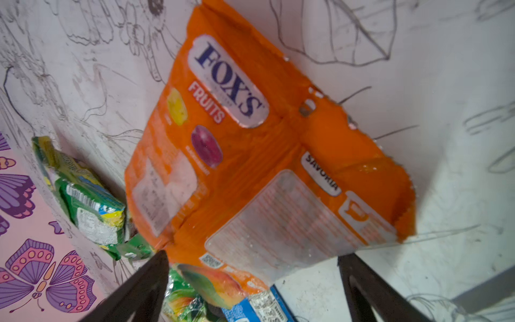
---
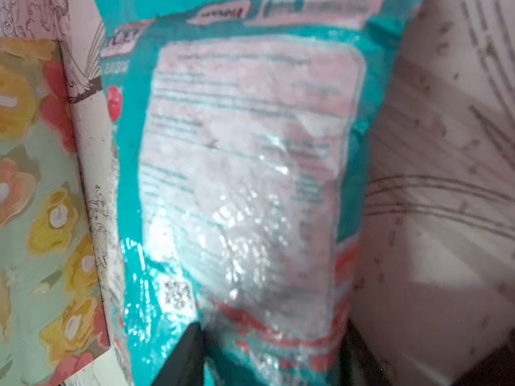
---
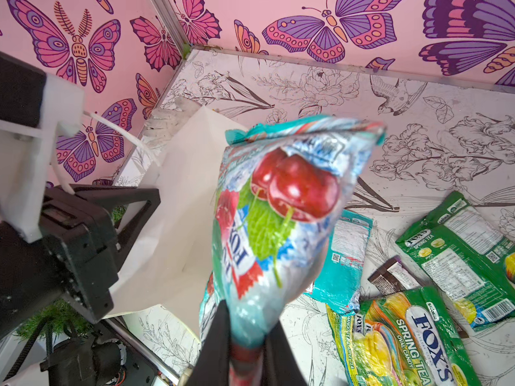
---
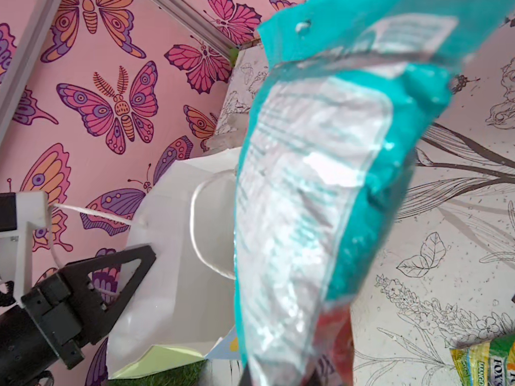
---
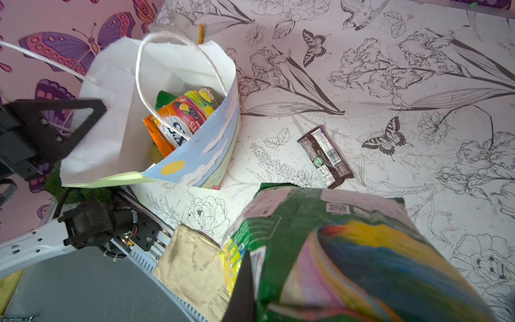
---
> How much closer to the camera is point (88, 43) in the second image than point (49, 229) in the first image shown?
0.303 metres
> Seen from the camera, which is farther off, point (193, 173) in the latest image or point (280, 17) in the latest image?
point (280, 17) in the latest image
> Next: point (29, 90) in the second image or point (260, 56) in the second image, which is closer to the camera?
point (260, 56) in the second image
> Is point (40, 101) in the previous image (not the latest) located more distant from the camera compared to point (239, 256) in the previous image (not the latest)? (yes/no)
yes
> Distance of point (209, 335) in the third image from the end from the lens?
0.073 metres
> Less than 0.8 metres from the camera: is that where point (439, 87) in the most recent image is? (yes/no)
yes
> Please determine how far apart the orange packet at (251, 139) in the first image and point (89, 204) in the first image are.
0.218 metres
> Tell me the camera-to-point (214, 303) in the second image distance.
0.081 metres
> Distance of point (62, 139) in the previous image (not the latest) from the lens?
0.697 metres
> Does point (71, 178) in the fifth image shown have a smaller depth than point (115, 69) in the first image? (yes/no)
no
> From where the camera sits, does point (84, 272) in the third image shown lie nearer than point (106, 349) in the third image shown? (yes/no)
yes
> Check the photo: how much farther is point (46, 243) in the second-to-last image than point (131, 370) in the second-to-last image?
0.358 metres
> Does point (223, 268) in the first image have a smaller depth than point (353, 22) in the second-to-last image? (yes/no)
no
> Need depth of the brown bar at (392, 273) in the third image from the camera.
0.382 metres
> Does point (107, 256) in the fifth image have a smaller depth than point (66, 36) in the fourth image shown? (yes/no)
yes
